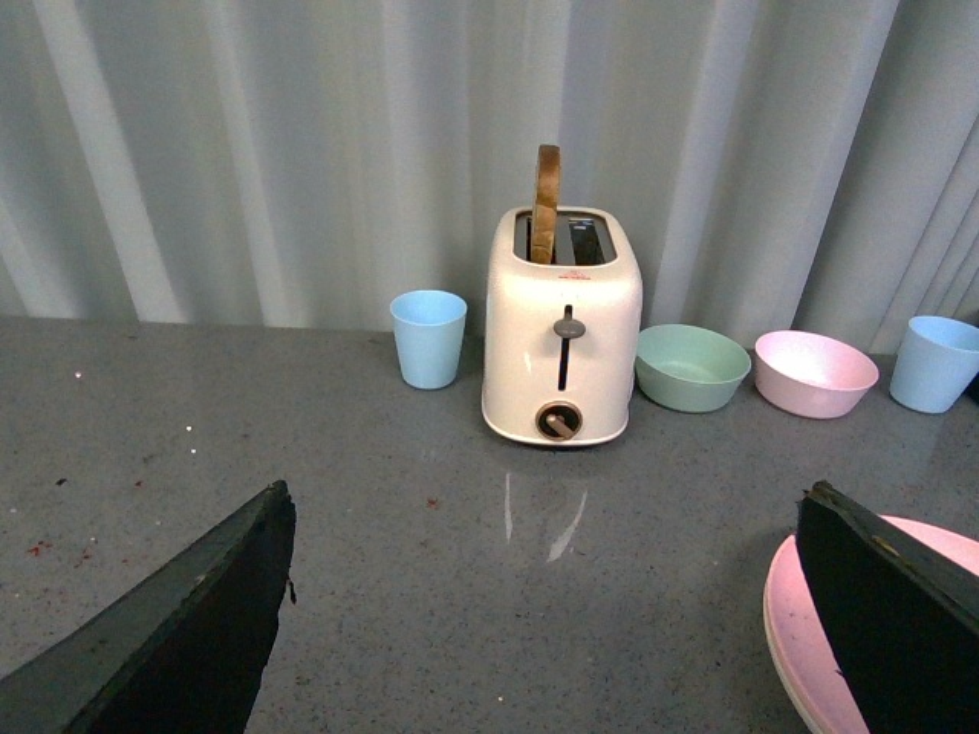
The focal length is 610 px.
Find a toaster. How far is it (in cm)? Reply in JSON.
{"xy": [562, 320], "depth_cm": 47.0}
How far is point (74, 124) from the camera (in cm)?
62.6
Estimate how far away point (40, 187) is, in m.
0.680
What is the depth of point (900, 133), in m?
0.594
